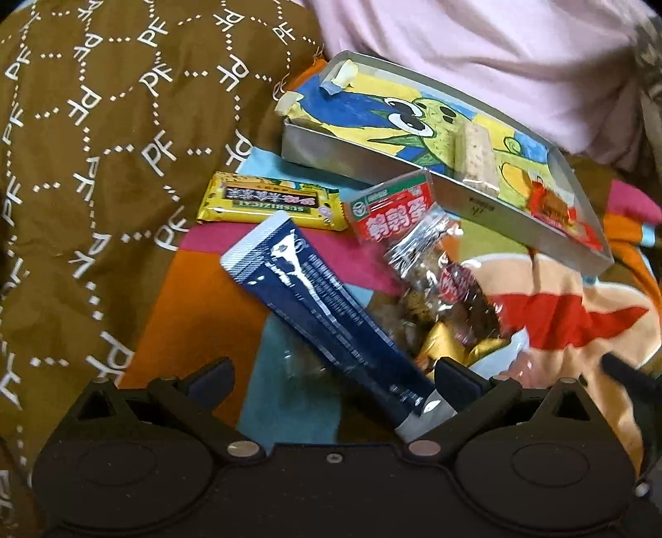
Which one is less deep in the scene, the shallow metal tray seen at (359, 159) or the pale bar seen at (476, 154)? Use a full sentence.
Between the shallow metal tray seen at (359, 159) and the pale bar seen at (476, 154), the one more in the foreground is the shallow metal tray.
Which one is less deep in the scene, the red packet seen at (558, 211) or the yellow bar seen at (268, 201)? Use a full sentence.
Between the red packet seen at (558, 211) and the yellow bar seen at (268, 201), the one more in the foreground is the yellow bar.
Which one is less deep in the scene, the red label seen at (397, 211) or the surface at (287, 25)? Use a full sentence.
Between the red label seen at (397, 211) and the surface at (287, 25), the one more in the foreground is the red label seen at (397, 211).
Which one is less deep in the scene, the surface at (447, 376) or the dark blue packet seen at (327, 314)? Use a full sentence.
Between the surface at (447, 376) and the dark blue packet seen at (327, 314), the one more in the foreground is the surface at (447, 376).
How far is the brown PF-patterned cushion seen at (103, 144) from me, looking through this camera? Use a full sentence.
From the lens, the brown PF-patterned cushion seen at (103, 144) is about 16.4 centimeters away.
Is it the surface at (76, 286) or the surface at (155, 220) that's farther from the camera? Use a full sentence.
Of the surface at (76, 286) and the surface at (155, 220), the one farther from the camera is the surface at (155, 220).
